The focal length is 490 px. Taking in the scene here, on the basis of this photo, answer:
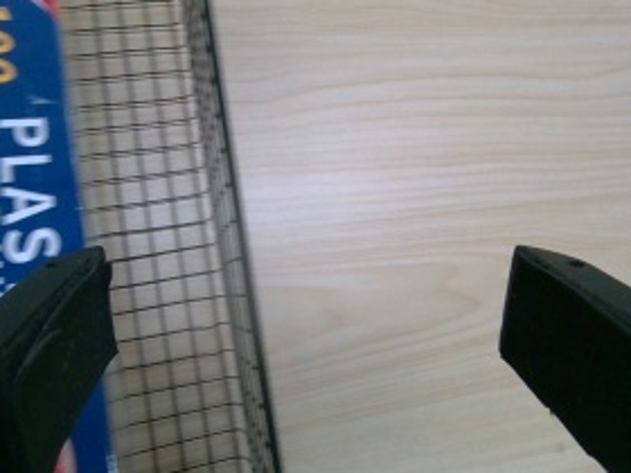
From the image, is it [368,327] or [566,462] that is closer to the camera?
[368,327]

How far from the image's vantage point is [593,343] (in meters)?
0.079

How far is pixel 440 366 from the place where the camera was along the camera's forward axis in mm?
276

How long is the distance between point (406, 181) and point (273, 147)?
79 millimetres

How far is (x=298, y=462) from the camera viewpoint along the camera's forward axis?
0.805 ft

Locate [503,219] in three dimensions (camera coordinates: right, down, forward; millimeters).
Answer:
(109, -10, 302)

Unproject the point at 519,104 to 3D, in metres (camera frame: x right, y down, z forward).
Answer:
(0.124, -0.081, 0.317)

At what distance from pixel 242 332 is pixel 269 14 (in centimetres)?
17.5

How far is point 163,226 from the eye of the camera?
9.35 inches

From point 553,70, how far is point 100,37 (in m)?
0.274

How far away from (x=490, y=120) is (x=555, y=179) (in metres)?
0.055

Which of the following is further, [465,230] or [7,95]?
[465,230]

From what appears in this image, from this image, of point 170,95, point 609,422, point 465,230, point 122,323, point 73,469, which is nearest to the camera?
point 609,422

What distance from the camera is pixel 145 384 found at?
226 millimetres

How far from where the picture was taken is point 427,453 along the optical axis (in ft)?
0.877

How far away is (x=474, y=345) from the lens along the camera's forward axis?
0.932ft

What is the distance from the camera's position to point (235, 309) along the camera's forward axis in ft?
0.766

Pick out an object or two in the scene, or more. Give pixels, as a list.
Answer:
- wire basket (217, 266)
